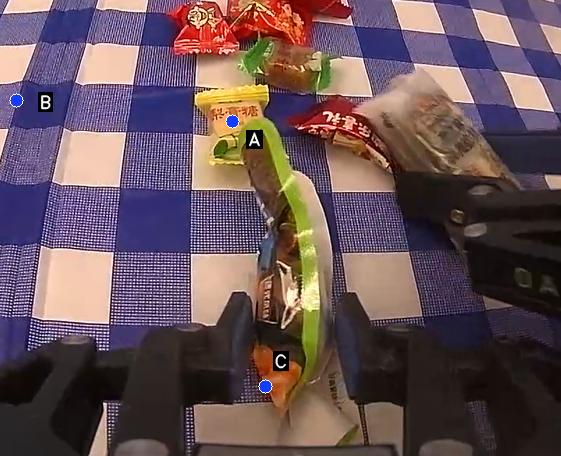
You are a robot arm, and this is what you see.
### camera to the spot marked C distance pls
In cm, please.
15.2 cm

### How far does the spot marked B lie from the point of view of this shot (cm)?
20.7 cm

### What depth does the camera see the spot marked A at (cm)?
21.2 cm

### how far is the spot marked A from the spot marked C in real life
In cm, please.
11.1 cm

